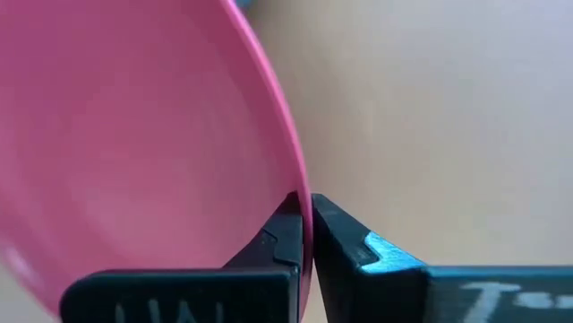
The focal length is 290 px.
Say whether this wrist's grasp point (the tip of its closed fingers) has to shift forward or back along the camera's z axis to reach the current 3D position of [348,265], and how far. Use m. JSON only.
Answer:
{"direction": "back", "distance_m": 0.044}

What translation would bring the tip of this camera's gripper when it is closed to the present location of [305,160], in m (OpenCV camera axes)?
(0.002, -0.019, 0.058)

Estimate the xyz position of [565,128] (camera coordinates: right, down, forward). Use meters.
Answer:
(0.134, -0.016, 0.137)

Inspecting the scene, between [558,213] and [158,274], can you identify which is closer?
[158,274]

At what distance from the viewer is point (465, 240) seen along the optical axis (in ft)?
0.502

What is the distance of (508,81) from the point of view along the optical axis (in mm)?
141

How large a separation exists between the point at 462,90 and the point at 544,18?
4.5 cm

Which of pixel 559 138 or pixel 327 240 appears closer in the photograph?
pixel 327 240

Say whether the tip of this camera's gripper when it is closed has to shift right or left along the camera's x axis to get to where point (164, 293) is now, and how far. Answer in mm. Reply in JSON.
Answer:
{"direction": "left", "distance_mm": 25}

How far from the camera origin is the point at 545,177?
141 mm

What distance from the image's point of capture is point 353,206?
0.164m

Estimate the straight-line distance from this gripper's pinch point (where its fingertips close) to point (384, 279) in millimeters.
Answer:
59

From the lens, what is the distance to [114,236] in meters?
0.140

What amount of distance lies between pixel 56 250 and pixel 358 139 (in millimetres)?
165

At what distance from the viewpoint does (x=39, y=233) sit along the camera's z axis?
0.468 ft

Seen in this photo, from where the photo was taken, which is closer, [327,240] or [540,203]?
[327,240]

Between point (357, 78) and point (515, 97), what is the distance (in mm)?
76

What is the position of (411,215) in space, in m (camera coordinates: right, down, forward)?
(0.069, 0.030, 0.158)

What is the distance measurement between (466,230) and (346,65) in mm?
108

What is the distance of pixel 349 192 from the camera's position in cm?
16.4

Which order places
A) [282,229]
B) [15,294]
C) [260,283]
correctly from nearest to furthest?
[260,283], [282,229], [15,294]

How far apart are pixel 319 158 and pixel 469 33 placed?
0.320 ft

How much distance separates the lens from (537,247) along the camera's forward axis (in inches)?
5.73

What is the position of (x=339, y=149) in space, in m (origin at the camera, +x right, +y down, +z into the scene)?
(0.031, -0.007, 0.163)

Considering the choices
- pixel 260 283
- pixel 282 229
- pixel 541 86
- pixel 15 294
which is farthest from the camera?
pixel 15 294

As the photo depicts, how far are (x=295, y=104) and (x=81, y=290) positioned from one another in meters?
0.144

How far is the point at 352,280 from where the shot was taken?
0.063 meters
